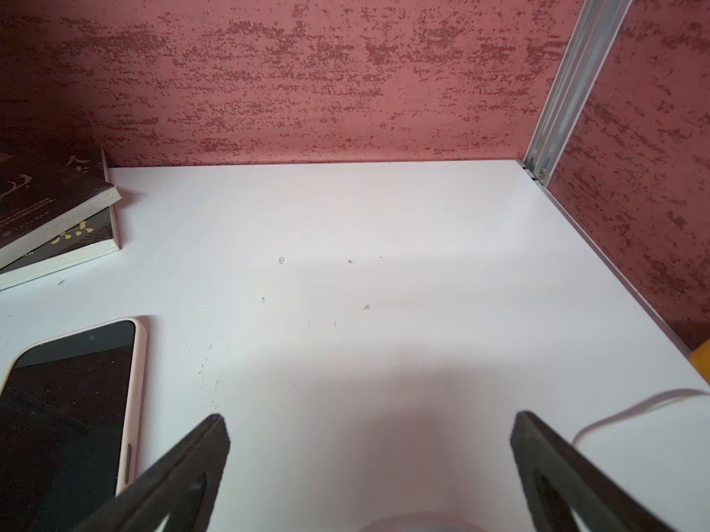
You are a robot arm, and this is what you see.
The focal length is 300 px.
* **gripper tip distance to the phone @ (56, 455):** 198 millimeters
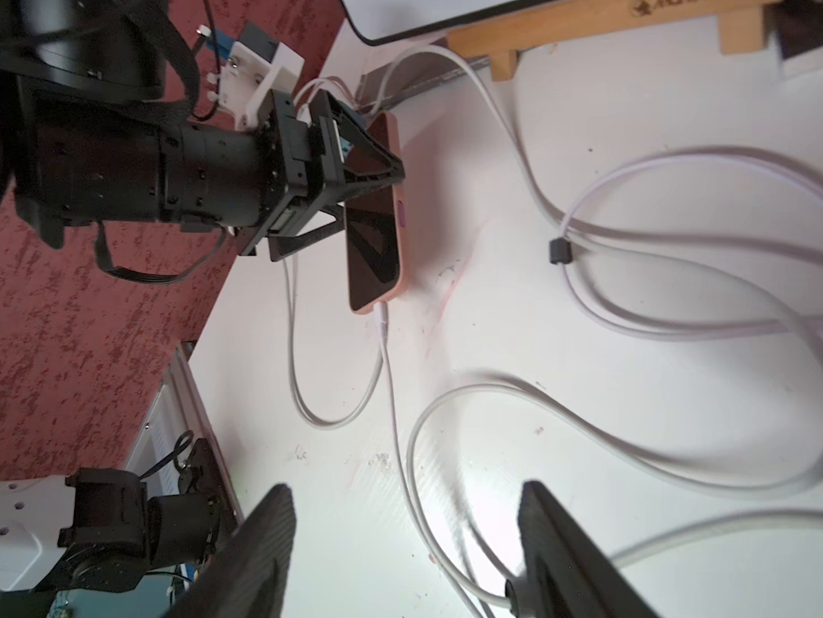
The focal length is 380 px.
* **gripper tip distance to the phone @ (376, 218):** 224 millimeters
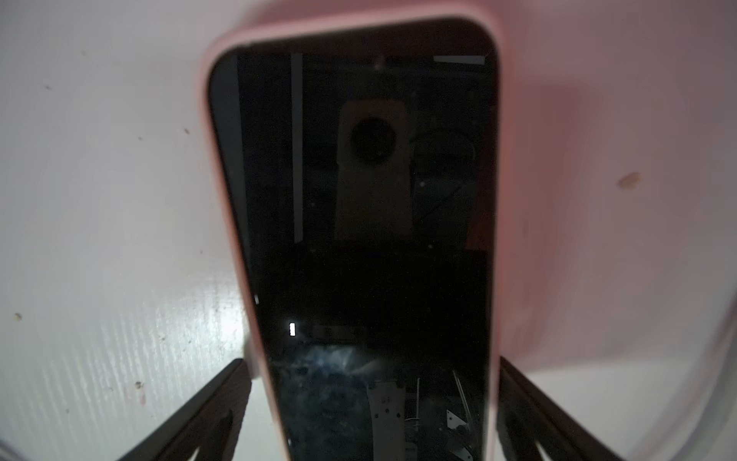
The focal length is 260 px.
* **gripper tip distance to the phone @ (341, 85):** 90 millimeters
